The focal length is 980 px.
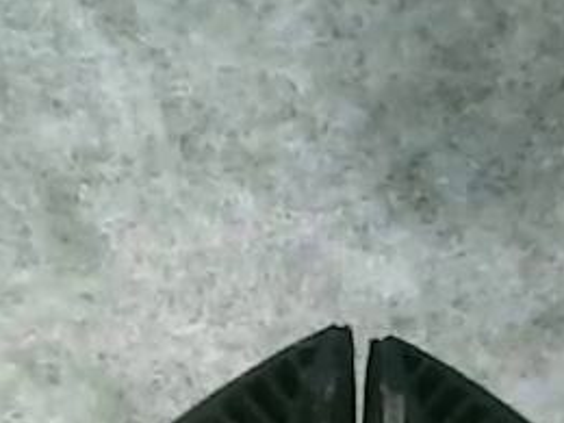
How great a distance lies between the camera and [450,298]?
0.461ft

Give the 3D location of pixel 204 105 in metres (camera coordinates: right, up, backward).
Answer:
(-0.010, 0.014, -0.136)

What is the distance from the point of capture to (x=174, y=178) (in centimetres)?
14.1

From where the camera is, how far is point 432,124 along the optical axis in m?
0.131

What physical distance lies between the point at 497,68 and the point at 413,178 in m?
0.019

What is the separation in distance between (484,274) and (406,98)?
0.028m

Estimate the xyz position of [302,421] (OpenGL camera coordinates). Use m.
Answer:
(0.002, -0.024, -0.112)

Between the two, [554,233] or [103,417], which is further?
[103,417]

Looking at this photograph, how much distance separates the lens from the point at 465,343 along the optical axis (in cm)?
14.3

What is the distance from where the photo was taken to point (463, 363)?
0.471 feet

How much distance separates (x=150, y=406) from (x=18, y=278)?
1.08 inches

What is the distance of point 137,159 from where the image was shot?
14.1cm

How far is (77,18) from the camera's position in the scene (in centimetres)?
13.5

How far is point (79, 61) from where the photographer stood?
0.451ft

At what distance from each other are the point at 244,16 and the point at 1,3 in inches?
1.26

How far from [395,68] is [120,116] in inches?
1.52

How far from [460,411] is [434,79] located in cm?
4.5

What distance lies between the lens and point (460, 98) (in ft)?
0.424

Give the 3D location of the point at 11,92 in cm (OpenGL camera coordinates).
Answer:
(-3.6, 1.6, -14.1)

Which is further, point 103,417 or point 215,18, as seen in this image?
point 103,417
